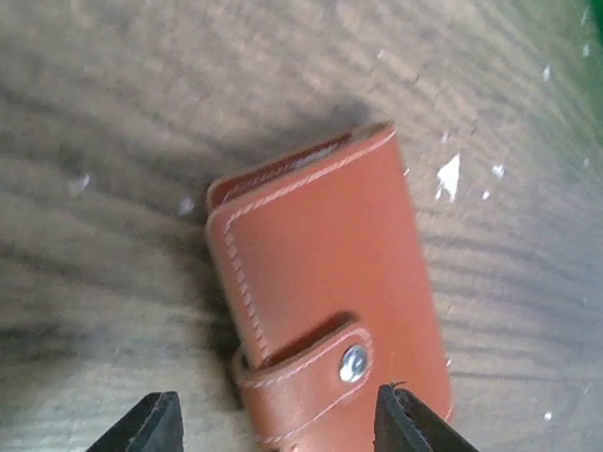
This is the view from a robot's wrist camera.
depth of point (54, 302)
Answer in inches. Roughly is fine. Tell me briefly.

Somewhere near 4 in.

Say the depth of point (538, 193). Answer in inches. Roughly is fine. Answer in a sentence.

Its depth is about 11 in.

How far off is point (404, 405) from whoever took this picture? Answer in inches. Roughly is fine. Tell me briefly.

Estimated at 3 in.

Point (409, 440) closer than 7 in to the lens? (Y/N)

Y

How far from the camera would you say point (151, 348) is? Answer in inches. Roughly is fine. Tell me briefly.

Maybe 5 in.

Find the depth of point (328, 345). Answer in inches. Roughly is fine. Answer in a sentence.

I'd say 5 in.

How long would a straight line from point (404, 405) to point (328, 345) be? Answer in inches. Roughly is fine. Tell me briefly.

About 2 in.

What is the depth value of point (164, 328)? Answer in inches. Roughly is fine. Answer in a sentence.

Its depth is about 5 in.

